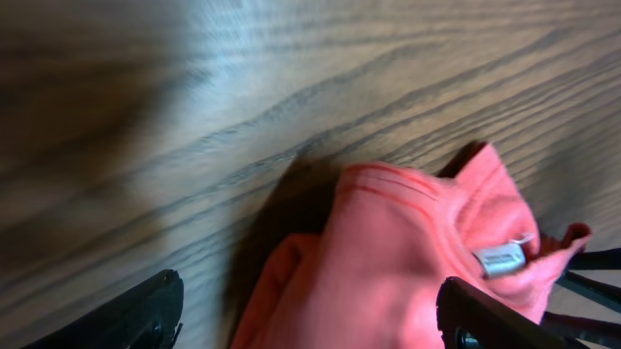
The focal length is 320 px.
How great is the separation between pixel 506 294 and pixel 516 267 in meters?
0.015

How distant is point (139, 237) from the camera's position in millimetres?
103

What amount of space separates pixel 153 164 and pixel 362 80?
78 mm

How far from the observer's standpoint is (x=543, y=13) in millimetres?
152

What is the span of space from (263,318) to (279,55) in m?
0.095

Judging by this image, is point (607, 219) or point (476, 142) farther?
point (607, 219)

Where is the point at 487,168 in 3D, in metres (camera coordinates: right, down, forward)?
(0.089, -0.003, 0.160)

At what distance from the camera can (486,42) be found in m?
0.142

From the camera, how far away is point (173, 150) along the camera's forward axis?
0.326ft

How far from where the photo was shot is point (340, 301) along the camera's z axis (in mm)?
103

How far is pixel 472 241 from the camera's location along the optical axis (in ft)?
0.496

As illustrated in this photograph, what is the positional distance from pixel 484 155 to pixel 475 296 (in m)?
0.101

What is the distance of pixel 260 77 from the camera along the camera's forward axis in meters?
0.104

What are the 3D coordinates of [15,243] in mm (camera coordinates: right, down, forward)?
(-83, 19, 89)

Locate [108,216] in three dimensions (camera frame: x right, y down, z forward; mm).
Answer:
(-62, 13, 97)

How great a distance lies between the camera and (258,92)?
0.345 ft

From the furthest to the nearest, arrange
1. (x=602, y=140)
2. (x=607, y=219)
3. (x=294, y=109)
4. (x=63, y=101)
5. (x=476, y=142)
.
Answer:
(x=607, y=219)
(x=602, y=140)
(x=476, y=142)
(x=294, y=109)
(x=63, y=101)

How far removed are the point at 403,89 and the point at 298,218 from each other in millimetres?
67

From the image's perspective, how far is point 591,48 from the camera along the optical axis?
0.581 feet

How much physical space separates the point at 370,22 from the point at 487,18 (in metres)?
0.062

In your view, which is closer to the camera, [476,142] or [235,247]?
[235,247]

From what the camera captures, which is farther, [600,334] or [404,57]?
[600,334]

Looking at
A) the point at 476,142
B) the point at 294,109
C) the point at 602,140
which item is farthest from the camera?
the point at 602,140
